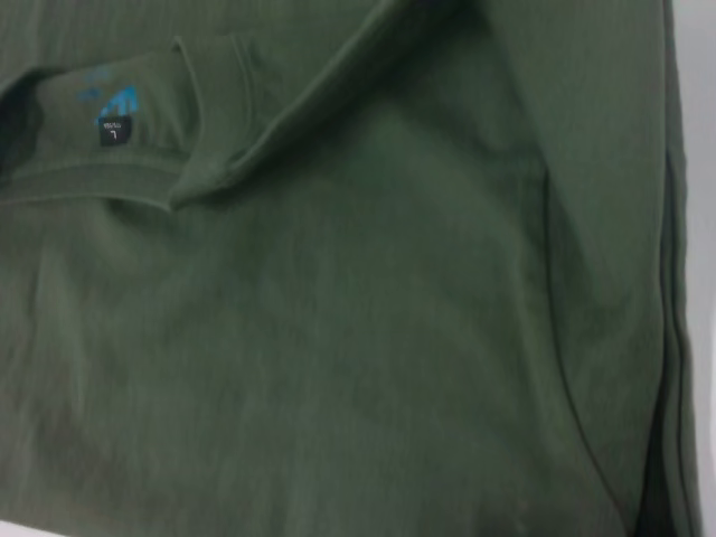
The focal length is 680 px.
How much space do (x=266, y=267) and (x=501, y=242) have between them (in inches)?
3.80

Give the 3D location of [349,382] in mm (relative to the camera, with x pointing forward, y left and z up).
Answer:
(238, 5, -39)

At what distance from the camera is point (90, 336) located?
12.08 inches

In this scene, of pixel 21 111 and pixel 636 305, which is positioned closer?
pixel 636 305

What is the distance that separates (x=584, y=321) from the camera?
0.674 feet

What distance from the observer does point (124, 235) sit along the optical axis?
313 mm

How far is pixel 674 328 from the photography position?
19.5 centimetres

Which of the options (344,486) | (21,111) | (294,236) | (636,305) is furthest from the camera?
(21,111)

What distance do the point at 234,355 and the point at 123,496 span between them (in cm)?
7.3

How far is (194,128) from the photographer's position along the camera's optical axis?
30.9 centimetres

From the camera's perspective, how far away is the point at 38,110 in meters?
0.37

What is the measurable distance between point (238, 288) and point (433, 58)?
4.58 inches

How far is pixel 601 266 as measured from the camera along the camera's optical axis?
20.4cm

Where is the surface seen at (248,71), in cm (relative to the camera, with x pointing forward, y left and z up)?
(30.1, 5.1, 8.8)

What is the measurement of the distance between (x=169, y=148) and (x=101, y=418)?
0.405 ft

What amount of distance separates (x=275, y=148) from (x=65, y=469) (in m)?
0.17

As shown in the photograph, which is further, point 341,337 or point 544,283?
point 341,337

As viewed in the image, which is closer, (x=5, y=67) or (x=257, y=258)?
(x=257, y=258)

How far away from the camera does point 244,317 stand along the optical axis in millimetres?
268

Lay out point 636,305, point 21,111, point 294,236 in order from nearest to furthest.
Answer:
1. point 636,305
2. point 294,236
3. point 21,111

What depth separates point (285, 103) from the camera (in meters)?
0.29

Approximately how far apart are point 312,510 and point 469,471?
5.8 centimetres

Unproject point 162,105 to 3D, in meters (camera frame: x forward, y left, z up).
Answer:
(0.323, 0.096, 0.078)
